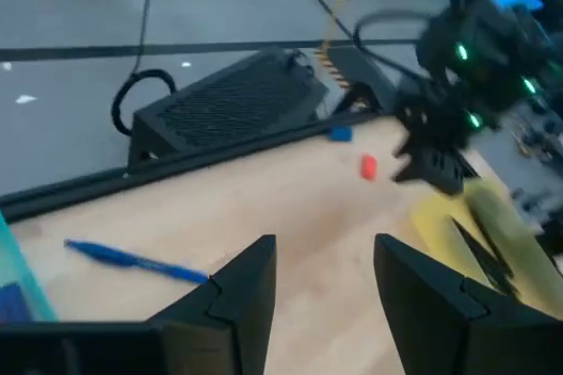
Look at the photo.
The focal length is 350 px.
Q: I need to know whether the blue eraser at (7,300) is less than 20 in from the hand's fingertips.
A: yes
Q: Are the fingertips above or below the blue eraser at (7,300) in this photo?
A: above
